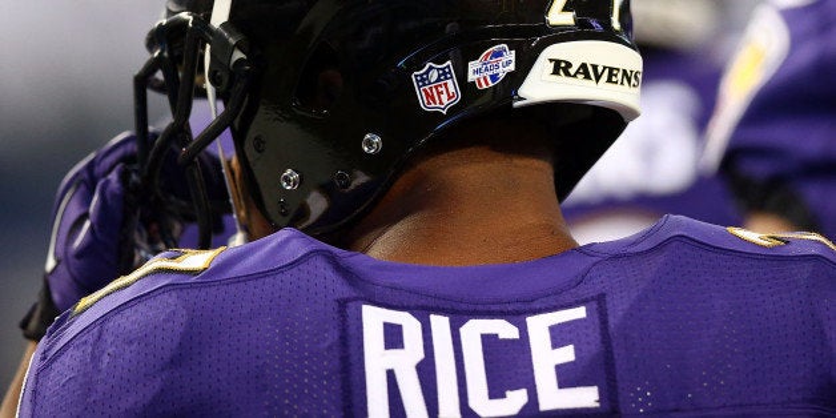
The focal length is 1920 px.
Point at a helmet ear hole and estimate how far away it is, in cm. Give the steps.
Location: (320, 81)
Edge pixels: (312, 112), (329, 45)
Size in pixels = sqrt((329 - 312)**2 + (112 - 45)**2) = 69 px
Actual size ~ 5.1 cm
Distance from the camera = focal length * actual size / size in pixels = 1920 * 5.1 / 69 = 141.9 cm
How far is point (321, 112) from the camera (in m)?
1.409
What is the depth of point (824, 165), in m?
1.720
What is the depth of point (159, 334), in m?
1.215
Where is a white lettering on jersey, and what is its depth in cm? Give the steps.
Location: (553, 360)
Edge pixels: (545, 314), (566, 408)
Size in pixels = sqrt((566 - 545)**2 + (408 - 314)**2) = 96 px
Actual size ~ 6.0 cm
Distance from the camera = focal length * actual size / size in pixels = 1920 * 6.0 / 96 = 120.0 cm
